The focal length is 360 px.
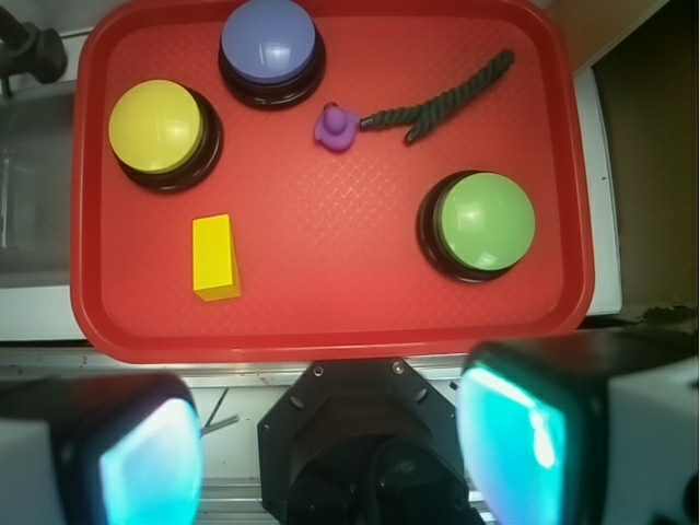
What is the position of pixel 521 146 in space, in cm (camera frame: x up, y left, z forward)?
(10.3, -16.0, 29.8)

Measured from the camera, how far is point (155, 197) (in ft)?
0.94

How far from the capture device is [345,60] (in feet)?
0.97

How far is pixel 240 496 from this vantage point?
0.28 metres

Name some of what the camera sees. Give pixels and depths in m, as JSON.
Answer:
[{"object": "tabletop", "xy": [241, 443], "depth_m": 0.280}]

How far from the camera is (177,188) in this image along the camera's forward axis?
0.28m

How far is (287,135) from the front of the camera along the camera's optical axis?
11.49 inches

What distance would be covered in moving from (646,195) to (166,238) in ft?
1.28

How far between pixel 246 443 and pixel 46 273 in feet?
0.71

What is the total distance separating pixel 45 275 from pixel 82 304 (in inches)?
2.27

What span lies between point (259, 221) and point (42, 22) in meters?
0.28

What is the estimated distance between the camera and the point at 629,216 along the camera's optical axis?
292 millimetres

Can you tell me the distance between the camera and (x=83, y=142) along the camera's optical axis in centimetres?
27.3

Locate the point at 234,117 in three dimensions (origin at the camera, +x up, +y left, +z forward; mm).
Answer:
(123, 80, 291)

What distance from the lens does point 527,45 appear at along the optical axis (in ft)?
1.00
